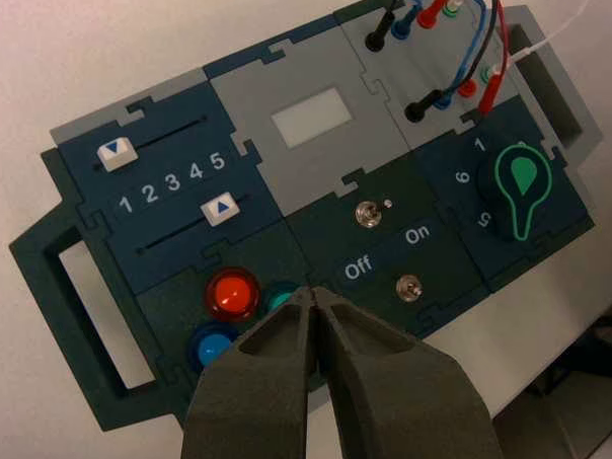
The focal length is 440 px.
What is the true 3D distance from point [285, 256] to point [106, 47]?
Around 23.3 centimeters.
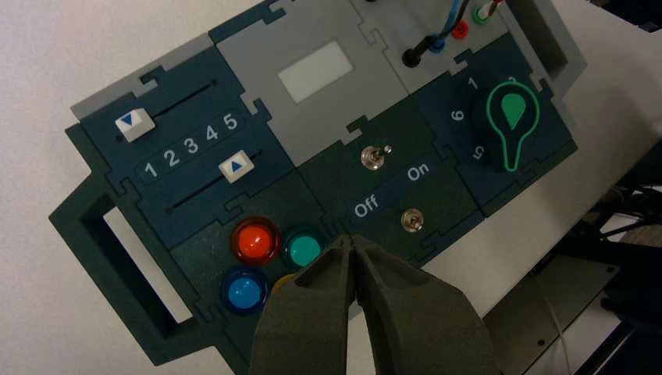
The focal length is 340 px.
What is the true 3D distance from point [544, 344] to point [520, 201]?
Around 23.0 centimeters.
